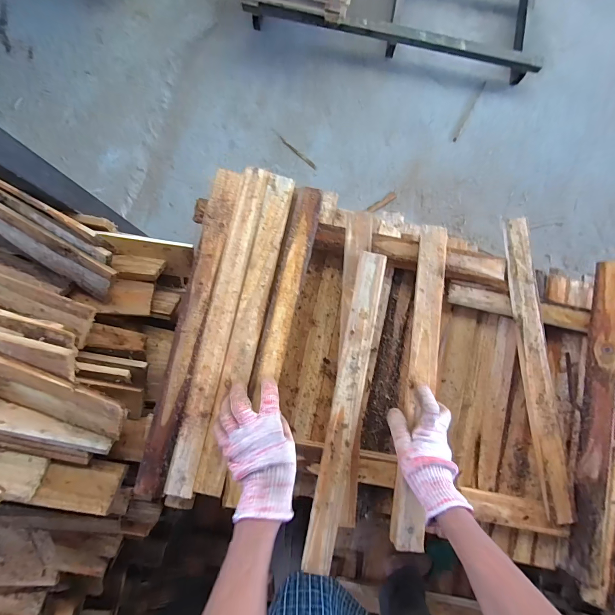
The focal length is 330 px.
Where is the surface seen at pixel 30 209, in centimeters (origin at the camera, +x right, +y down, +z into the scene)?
(-46.9, -16.5, 55.4)

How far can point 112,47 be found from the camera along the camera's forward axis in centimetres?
159.0

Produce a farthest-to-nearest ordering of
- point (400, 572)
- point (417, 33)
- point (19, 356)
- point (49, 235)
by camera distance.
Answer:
point (417, 33) → point (400, 572) → point (49, 235) → point (19, 356)

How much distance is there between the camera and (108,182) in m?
1.53

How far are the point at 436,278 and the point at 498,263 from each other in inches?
5.21

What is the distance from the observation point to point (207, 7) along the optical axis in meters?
1.65

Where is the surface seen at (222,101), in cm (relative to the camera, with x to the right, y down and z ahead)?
(-42.6, -103.2, 164.3)

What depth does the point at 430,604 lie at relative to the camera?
108.0 cm

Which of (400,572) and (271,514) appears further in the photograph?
(400,572)

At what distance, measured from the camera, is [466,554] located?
368mm

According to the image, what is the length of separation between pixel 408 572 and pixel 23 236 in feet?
3.94

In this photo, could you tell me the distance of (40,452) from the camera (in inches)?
19.18

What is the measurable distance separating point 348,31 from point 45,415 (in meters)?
1.97

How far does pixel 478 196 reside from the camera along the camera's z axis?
1.68 meters

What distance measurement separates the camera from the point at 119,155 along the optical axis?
61.49 inches

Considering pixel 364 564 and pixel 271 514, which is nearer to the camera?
pixel 271 514

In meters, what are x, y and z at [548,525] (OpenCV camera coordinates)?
(0.384, 0.348, 0.523)

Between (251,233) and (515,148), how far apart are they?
1.88 metres

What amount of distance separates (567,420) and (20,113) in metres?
2.24

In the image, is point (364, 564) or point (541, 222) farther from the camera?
point (541, 222)

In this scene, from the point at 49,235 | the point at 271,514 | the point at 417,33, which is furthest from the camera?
the point at 417,33

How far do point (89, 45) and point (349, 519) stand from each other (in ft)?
7.18

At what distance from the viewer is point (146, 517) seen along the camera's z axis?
0.63 meters
